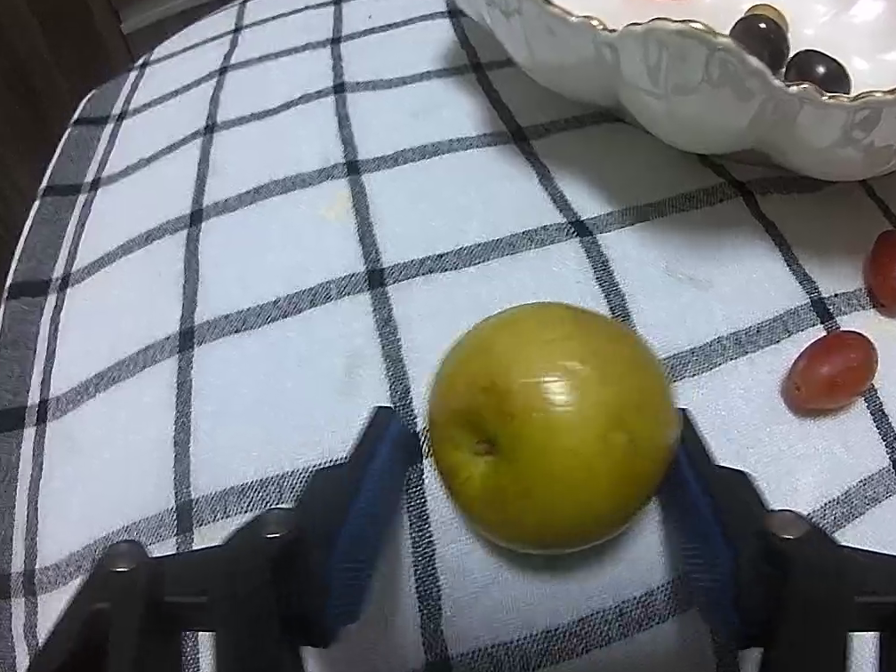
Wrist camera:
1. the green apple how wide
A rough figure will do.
4 cm
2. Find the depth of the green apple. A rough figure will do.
8 cm
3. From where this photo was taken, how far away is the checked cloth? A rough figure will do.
16 cm
